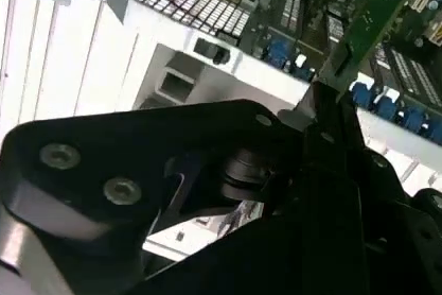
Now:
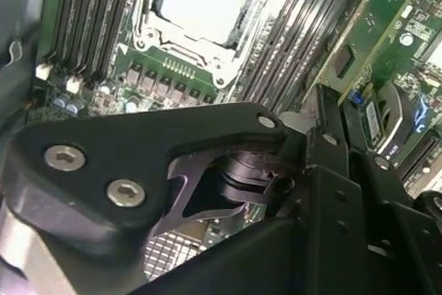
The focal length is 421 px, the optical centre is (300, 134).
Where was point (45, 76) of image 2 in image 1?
out of view
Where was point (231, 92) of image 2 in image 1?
out of view
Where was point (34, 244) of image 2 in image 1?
on the gripper
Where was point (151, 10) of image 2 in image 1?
out of view
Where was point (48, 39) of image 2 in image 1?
out of view
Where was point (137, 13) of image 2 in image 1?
out of view
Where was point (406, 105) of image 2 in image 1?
out of view
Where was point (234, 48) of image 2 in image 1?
out of view
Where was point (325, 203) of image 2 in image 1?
on the gripper
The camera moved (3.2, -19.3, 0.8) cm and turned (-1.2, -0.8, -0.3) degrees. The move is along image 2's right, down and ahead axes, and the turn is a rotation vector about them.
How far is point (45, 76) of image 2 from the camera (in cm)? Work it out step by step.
In image 1: out of view, so can't triangulate
Depth ≈ 26.9 cm
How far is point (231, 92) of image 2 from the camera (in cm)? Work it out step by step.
In image 1: out of view, so can't triangulate
Depth ≈ 28.9 cm
